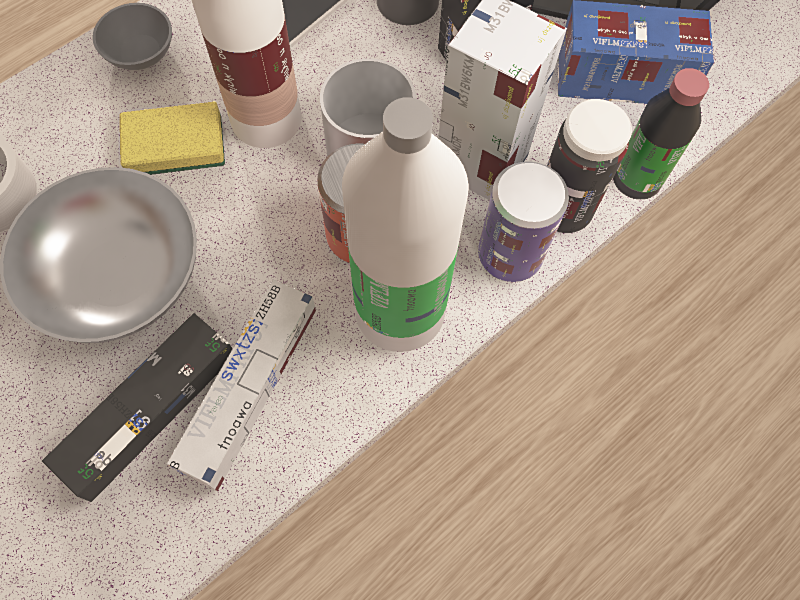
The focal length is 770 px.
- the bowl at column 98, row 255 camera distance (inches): 30
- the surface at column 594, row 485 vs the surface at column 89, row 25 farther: surface at column 89, row 25
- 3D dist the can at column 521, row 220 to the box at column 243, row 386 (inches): 11
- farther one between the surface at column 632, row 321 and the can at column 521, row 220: surface at column 632, row 321
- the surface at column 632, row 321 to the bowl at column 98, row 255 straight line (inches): 50
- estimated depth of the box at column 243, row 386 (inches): 27
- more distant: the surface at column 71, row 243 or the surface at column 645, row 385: surface at column 645, row 385
